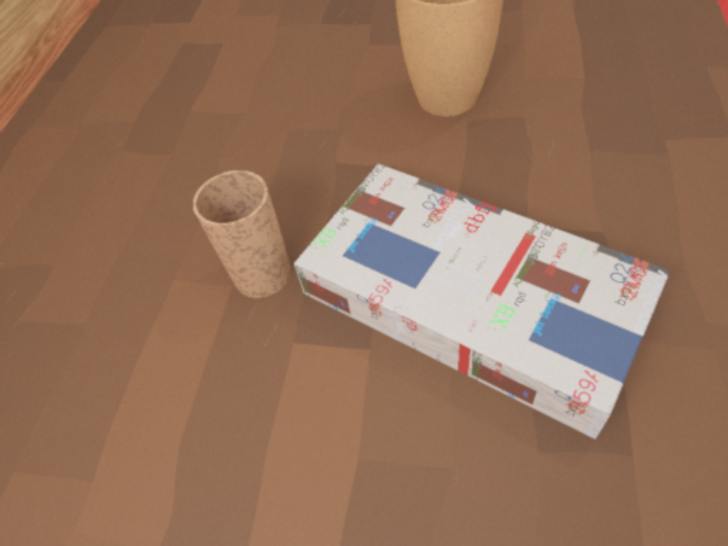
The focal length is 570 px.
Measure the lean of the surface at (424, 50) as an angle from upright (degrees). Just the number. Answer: 5
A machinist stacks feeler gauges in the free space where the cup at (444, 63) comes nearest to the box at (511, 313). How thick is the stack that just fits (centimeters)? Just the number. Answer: 9.8
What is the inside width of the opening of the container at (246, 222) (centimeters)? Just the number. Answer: 4.4
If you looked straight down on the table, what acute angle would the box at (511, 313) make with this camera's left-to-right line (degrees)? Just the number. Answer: 33
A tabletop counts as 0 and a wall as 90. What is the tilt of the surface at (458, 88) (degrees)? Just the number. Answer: 78
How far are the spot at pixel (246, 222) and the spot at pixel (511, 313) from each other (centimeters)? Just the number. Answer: 17.0
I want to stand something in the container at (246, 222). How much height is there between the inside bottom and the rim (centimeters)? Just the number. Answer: 8.0
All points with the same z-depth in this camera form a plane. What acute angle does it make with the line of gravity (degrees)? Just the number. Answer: 53
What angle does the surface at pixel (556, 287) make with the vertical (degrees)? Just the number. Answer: 90
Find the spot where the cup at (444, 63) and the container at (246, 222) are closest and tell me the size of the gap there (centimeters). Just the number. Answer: 17.9
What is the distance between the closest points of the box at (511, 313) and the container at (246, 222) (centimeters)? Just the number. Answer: 1.6
